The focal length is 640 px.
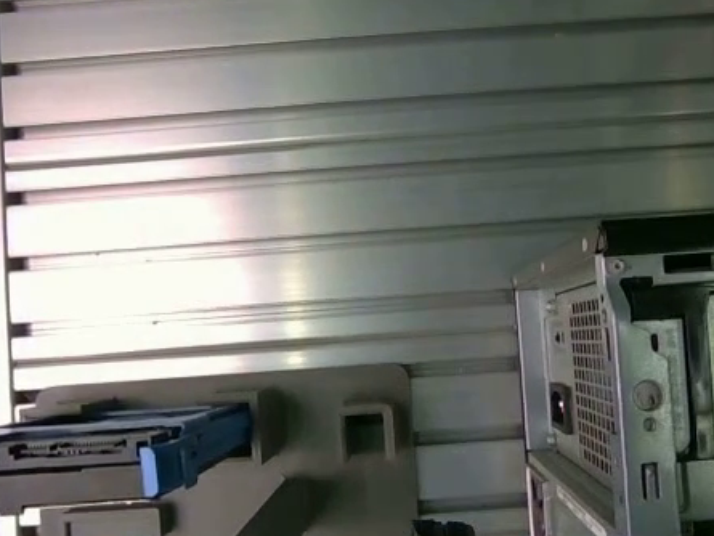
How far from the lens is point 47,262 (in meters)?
0.396

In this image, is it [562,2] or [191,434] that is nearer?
[191,434]

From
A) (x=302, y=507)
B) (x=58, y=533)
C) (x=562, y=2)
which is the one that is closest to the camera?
(x=302, y=507)

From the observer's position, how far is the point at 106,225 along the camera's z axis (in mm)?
392

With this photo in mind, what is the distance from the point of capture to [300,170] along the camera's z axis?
0.387 metres

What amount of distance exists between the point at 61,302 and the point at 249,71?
0.178m

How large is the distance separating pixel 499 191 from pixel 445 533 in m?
0.262

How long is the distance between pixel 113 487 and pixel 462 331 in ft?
0.700

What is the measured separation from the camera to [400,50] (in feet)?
1.283

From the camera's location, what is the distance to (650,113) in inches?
14.79

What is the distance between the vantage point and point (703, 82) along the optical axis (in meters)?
0.375

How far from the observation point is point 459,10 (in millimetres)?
391

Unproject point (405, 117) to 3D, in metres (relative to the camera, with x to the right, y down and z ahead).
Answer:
(0.029, -0.090, 0.386)

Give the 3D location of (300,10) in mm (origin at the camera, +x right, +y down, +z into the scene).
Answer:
(-33, -156, 398)

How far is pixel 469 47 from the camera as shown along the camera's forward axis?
0.388 metres

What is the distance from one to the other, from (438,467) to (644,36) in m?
0.288

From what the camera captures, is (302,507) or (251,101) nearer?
(302,507)
